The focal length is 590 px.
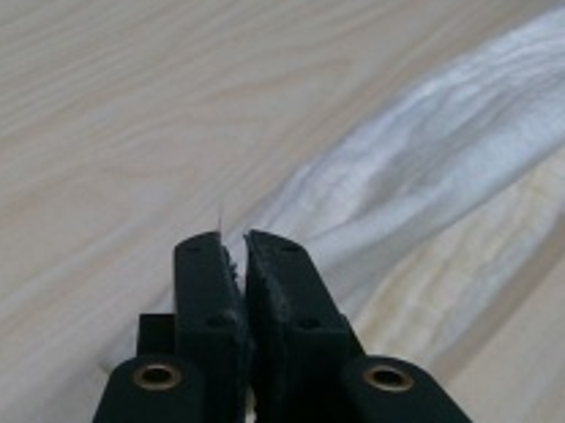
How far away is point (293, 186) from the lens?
0.209 meters

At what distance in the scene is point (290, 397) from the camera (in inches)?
3.09

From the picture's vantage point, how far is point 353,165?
217 millimetres

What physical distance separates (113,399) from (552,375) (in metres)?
0.153

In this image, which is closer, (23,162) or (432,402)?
(432,402)

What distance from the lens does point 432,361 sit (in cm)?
17.7

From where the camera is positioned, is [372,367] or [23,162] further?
[23,162]

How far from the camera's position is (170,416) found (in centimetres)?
6.3

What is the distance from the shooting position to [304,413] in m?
0.079

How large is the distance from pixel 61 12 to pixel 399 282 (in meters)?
0.189

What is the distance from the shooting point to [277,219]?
0.198 m

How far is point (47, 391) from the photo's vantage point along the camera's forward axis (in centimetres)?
14.9

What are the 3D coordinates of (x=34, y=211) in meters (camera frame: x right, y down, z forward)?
(-0.082, 0.000, 0.187)

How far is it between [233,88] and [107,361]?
128 millimetres

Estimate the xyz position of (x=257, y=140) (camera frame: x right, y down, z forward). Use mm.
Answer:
(-10, -26, 225)

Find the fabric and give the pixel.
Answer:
(481,148)

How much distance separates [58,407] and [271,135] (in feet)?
0.415

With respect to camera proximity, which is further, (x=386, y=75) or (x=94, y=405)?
(x=386, y=75)
